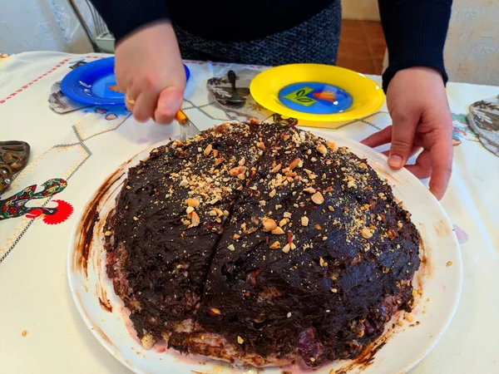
what is distance of the yellow plastic plate at (x=316, y=92) to the camera
(Unit: metres) Format: JSON
=> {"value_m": 0.735}
Estimate the chocolate cake's real width, not how big it looks in the image. (Unit: metres) Format: JSON
=> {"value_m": 0.267}
How far does the yellow plastic plate at (x=316, y=92) extend at its longest (metres)? Format: JSON
=> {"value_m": 0.185}
Length of the blue plastic plate at (x=96, y=84) (metres)? Format: JSON
=> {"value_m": 0.180}
Distance of the chocolate cake from the lens (metres)? Format: JSON
=> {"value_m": 0.435}
